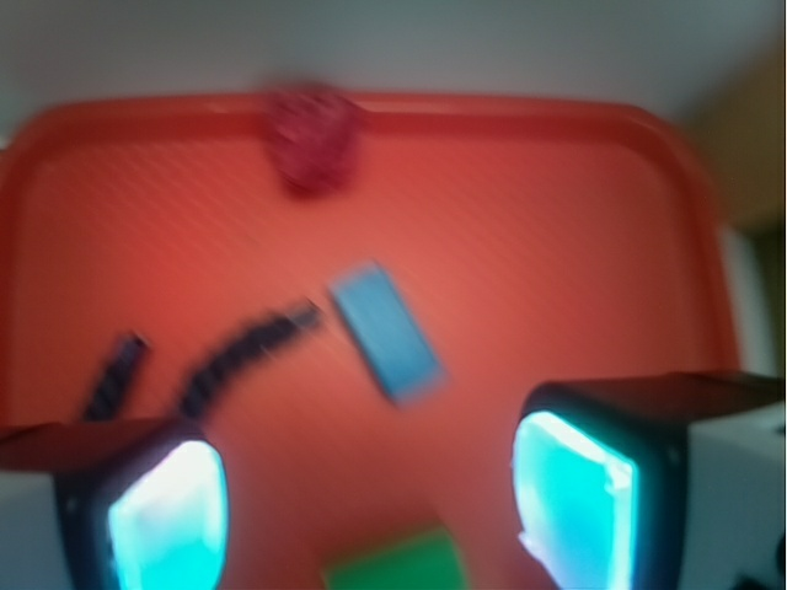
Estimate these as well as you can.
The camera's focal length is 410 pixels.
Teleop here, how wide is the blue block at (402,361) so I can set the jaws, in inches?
1.2 in
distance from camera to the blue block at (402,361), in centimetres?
20.1 cm
